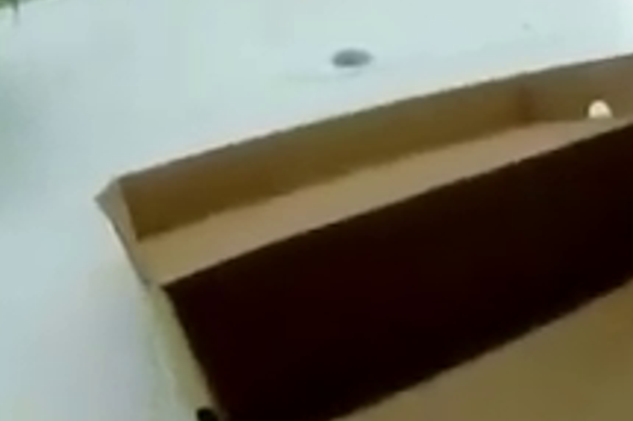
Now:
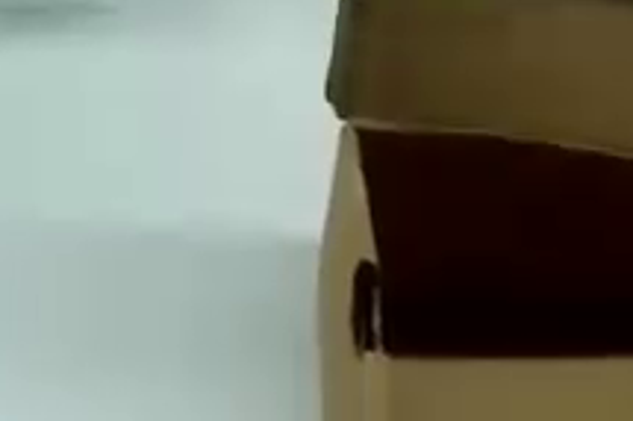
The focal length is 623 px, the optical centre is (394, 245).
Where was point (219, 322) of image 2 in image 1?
out of view
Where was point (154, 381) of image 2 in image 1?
out of view
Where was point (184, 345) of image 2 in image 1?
out of view
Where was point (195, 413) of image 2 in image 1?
out of view
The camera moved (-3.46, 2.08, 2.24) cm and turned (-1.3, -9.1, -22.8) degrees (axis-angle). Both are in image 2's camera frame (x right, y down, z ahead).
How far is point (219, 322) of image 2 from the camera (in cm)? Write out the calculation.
Same point in image 1: out of view, so can't triangulate
Estimated depth ≈ 24.2 cm
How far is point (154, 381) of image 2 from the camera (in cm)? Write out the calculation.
Same point in image 1: out of view, so can't triangulate
Estimated depth ≈ 21.6 cm
